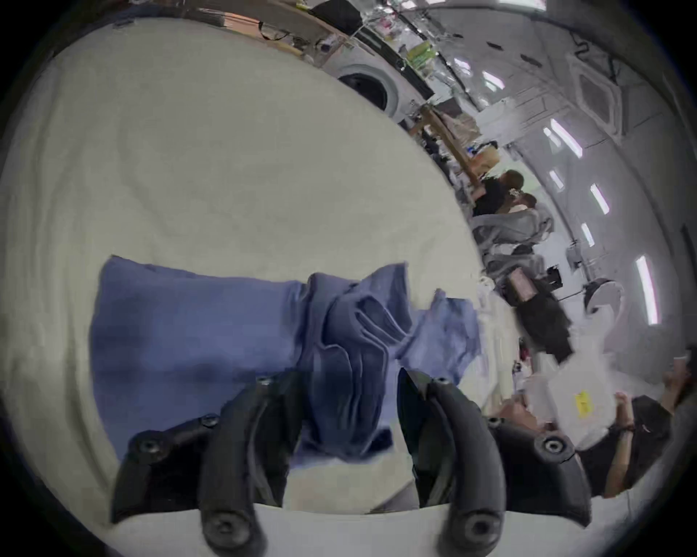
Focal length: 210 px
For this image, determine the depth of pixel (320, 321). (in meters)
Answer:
around 0.156 m
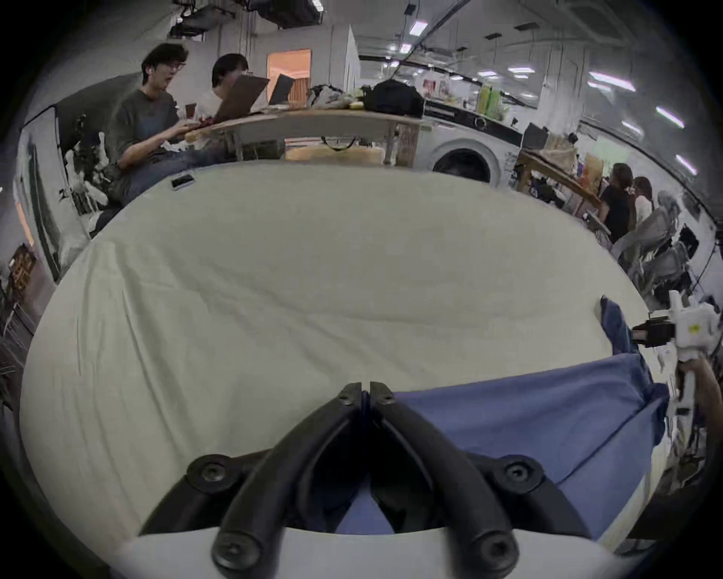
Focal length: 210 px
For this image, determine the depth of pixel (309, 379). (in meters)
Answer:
around 0.166 m
